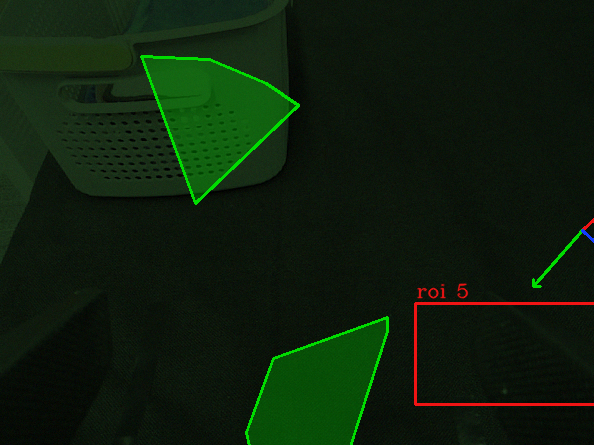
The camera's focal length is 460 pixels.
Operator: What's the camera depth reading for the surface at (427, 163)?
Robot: 483 mm
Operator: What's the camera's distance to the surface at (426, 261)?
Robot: 406 mm
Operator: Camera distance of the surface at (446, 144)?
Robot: 500 mm
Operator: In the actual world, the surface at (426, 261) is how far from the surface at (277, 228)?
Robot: 140 mm
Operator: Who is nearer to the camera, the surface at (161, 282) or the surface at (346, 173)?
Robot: the surface at (161, 282)
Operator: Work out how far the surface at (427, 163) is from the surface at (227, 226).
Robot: 218 mm
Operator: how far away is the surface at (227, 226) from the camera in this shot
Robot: 447 mm
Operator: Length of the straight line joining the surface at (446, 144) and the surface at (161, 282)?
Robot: 328 mm
